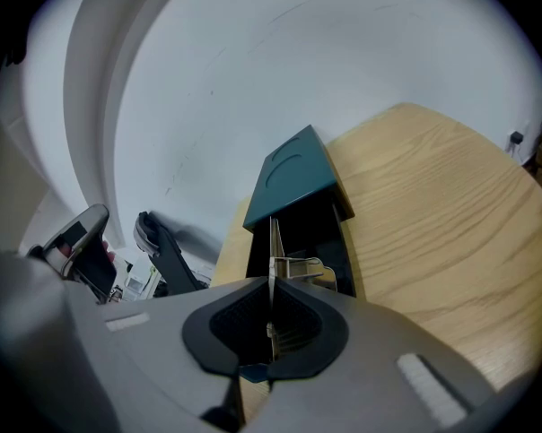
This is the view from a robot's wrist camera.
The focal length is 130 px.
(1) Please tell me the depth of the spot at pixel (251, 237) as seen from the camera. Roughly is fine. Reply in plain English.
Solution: Estimated at 0.31 m.
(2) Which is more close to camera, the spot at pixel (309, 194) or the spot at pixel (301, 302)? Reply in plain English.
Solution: The spot at pixel (301, 302) is closer to the camera.
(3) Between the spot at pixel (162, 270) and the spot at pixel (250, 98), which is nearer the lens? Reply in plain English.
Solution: Closer: the spot at pixel (250, 98)
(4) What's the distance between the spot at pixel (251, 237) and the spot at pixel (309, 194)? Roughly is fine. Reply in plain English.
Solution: I'd say 0.20 m.
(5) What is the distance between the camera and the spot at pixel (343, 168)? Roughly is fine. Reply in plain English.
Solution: I'd say 0.23 m.
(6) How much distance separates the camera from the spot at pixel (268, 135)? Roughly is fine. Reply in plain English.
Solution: I'd say 0.32 m.
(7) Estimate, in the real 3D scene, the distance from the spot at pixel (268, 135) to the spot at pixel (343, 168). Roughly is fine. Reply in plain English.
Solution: Around 0.21 m.
